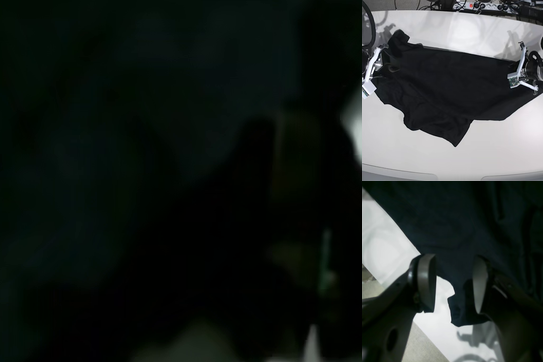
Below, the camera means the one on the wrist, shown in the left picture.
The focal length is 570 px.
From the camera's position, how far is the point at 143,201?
0.170 m

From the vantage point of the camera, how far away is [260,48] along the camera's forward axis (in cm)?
15.3

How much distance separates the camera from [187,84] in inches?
6.27

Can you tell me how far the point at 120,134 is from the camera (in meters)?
0.167

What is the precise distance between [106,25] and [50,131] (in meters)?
0.034

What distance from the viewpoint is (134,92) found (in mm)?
163

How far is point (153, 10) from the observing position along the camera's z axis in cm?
15.5

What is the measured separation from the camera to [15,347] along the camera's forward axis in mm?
195

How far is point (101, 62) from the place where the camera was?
162 mm

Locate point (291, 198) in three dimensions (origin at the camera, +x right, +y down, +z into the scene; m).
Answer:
(0.020, 0.003, 0.099)

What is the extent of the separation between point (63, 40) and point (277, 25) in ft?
0.187

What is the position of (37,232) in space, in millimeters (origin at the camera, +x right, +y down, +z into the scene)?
(-42, 16, 182)

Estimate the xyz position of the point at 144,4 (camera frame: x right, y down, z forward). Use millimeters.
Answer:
(-9, -46, 155)

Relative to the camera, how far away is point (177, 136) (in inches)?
6.44
